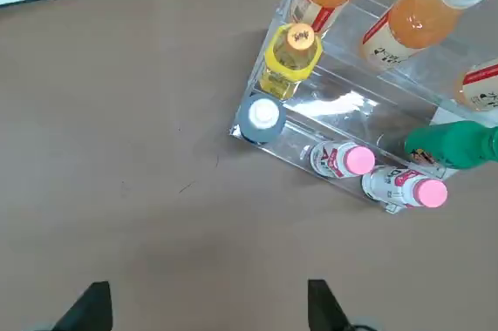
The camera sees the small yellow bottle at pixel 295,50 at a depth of 14 inches.
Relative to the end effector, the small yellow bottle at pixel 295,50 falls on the right.
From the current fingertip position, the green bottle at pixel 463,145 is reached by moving 12 inches to the right, 2 inches up and 11 inches forward.
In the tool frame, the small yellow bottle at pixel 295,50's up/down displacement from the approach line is 6 inches up.
